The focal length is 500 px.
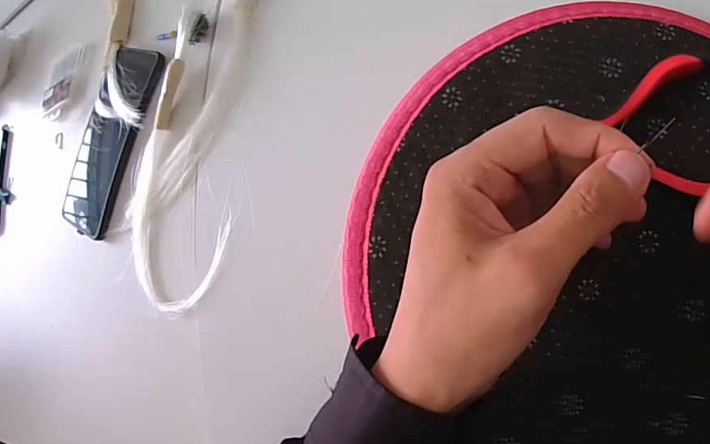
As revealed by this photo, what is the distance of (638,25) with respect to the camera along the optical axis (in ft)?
0.755

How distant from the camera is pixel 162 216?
0.361 m

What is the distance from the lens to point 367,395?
0.599 ft

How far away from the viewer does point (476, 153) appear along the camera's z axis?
0.176m

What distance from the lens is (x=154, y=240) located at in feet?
1.192

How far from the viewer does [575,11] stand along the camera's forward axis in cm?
24.8

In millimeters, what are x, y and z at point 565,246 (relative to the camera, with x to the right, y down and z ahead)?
(68, 8, 150)

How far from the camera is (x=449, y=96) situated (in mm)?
268

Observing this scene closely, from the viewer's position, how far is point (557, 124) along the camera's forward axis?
0.169 meters

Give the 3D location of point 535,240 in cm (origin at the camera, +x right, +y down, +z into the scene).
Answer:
(5.8, 0.6, 15.3)

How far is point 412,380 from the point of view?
0.172m

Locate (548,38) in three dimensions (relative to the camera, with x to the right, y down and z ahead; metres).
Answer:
(0.103, -0.106, 0.250)
